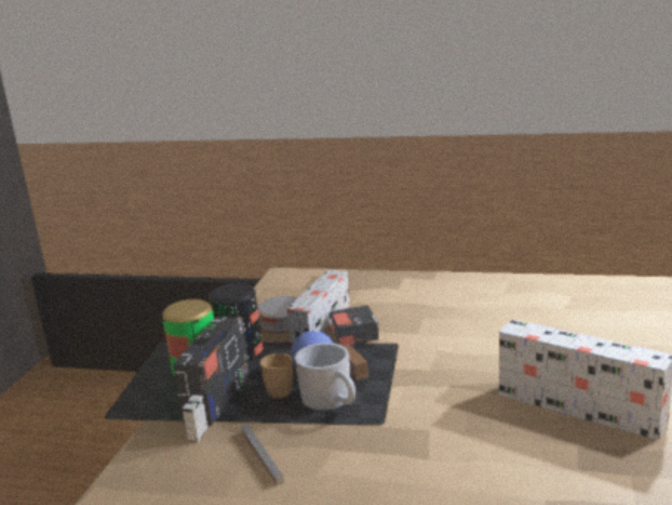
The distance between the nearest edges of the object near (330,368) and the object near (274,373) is 1.2 cm.
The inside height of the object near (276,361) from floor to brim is 4.8 cm.
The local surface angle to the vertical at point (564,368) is 0 deg.
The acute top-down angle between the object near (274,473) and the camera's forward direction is 23 deg.
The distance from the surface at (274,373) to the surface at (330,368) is 9.3 cm.
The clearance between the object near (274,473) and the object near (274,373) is 8.4 cm.
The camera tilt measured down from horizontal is 21 deg.
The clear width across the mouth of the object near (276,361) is 4.3 cm.
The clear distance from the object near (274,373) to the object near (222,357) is 4.3 cm.
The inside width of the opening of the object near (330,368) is 6.8 cm.
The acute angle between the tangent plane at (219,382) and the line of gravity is 0 deg.
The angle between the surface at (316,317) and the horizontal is 90 deg.
